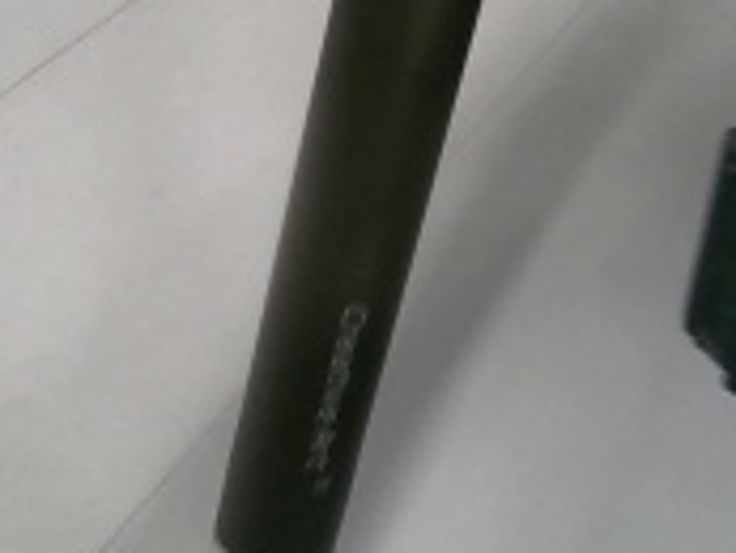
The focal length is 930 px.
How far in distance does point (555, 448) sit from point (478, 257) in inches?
1.94

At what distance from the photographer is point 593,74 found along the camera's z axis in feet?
0.90

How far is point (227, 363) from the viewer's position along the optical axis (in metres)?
0.20

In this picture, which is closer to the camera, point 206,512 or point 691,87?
point 206,512

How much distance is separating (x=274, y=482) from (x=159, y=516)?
58 millimetres

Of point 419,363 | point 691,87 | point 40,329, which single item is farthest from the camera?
point 691,87

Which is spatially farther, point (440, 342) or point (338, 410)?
point (440, 342)

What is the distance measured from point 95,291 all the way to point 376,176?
10.2 cm

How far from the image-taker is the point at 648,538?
0.21m

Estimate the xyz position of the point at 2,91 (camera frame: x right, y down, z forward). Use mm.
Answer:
(-89, -45, 215)

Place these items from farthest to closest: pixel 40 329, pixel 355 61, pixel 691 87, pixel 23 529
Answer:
pixel 691 87, pixel 40 329, pixel 23 529, pixel 355 61

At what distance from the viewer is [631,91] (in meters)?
0.28

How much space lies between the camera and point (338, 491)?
13.3 centimetres

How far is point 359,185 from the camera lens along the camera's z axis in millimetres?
117

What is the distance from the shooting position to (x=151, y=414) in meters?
0.19

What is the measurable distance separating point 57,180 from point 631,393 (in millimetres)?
142

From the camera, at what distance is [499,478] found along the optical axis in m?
0.20

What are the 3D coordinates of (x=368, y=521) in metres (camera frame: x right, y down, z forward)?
(-0.001, 0.050, 0.189)

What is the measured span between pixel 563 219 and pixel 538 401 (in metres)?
0.05

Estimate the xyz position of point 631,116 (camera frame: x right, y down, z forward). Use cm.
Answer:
(7.3, -4.5, 27.0)

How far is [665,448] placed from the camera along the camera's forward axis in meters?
0.22

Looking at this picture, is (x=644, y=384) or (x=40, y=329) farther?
(x=644, y=384)

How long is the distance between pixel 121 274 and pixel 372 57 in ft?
0.35
